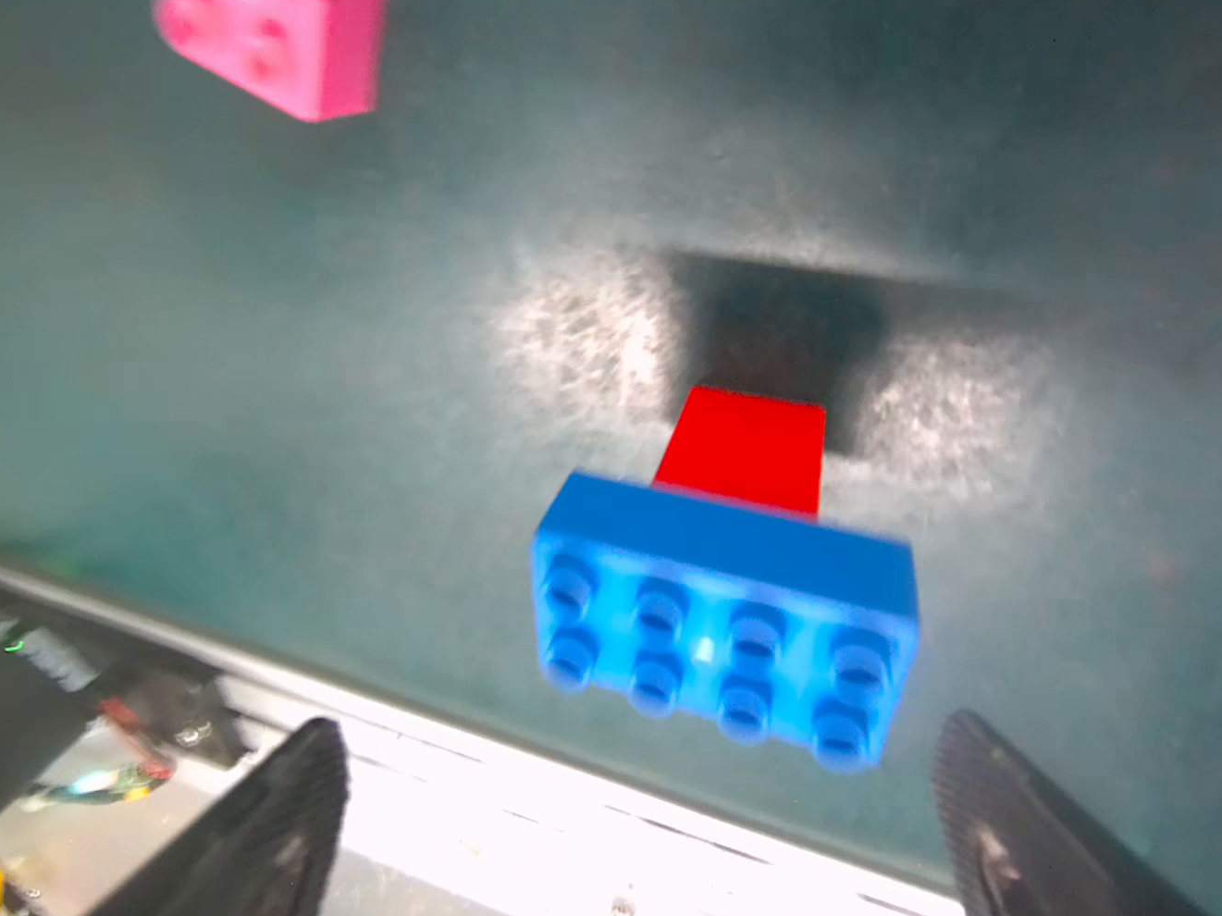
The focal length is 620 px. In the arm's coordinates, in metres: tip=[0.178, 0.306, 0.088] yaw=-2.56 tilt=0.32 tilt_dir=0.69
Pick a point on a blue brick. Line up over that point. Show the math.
Blue brick: at (738, 615)
Going straight down, the gripper lands at: (658, 655)
Gap right in the picture ≈ 0.014 m
Gap up in the picture ≈ 0.011 m
Picture right, in the arm's axes = (cos(yaw), sin(yaw)) = (cos(-2.56), sin(-2.56)) = (-0.836, -0.549)
Picture up, in the arm's axes = (-sin(yaw), cos(yaw)) = (0.549, -0.836)
Move = gap right × picture right + gap up × picture up = 0.014 × (-0.836, -0.549) + 0.011 × (0.549, -0.836) = (-0.006, -0.017) m
Goal = tip + move = (0.178, 0.306) + (-0.006, -0.017) = (0.172, 0.289) m
Distance to move = √((-0.006)² + (-0.017)²) = 0.018 m
Lined up to begin with (within 0.02 m)? 0.018 < 0.02, so yes
